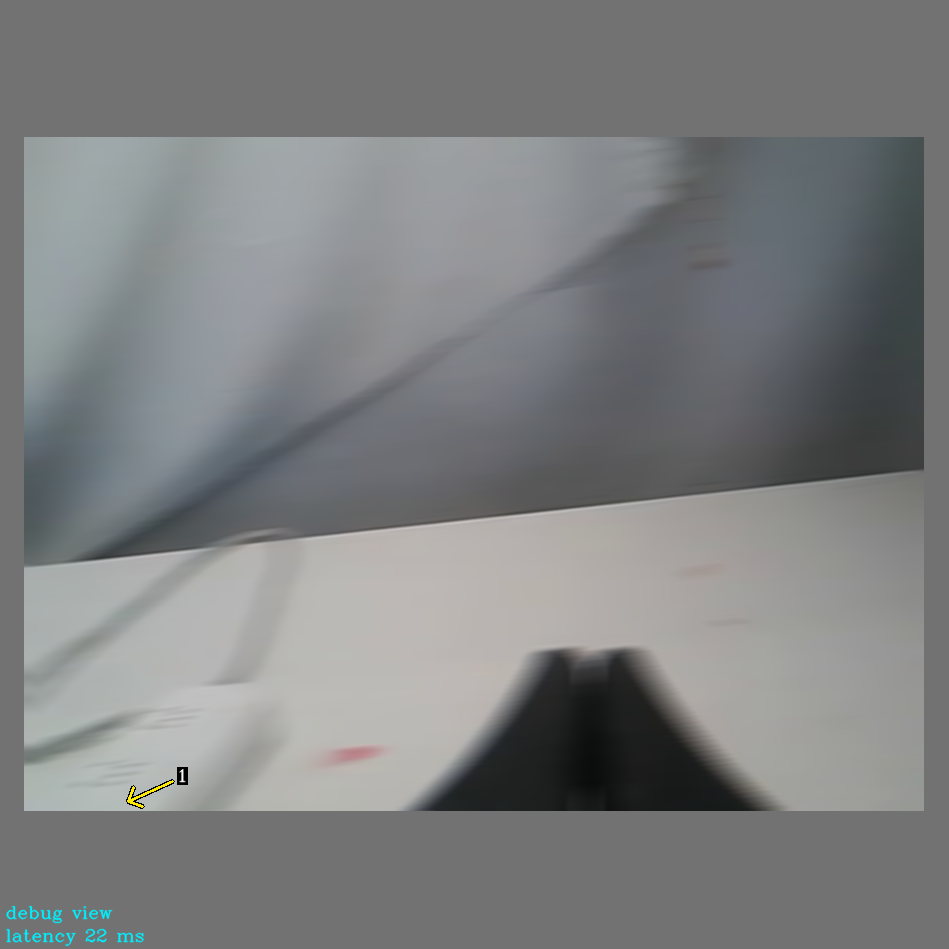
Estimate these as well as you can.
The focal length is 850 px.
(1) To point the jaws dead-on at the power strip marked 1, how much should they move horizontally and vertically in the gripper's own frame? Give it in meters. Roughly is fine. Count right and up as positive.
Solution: -0.21, -0.19
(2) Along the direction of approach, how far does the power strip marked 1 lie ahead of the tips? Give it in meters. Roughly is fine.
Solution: 0.23
